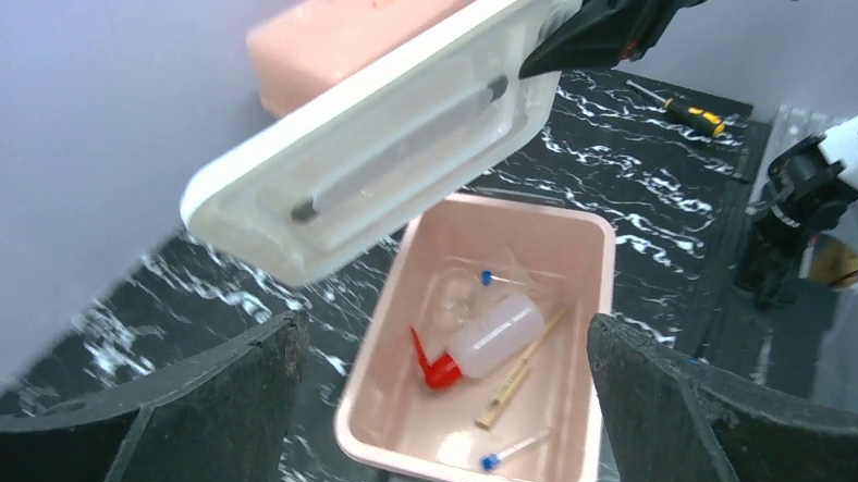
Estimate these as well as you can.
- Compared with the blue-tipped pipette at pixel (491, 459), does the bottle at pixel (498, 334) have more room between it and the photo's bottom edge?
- Yes.
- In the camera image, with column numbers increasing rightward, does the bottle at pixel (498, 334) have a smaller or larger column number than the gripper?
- Larger.
